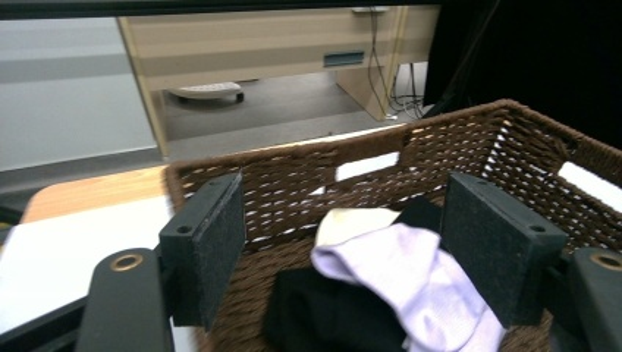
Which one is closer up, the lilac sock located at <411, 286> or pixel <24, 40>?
The lilac sock located at <411, 286>.
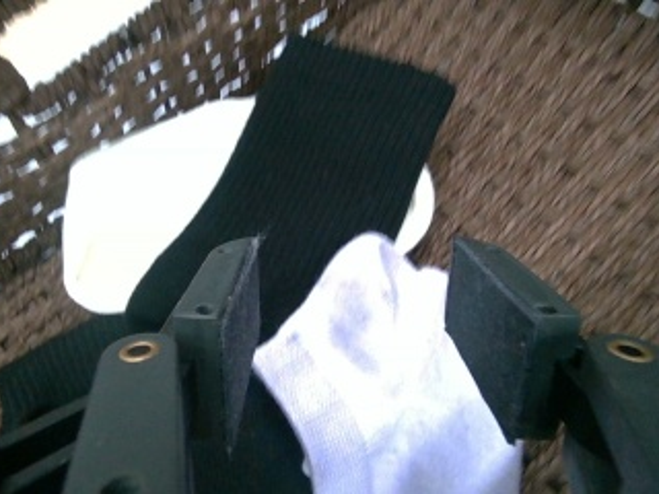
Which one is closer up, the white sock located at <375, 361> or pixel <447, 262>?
The white sock located at <375, 361>.
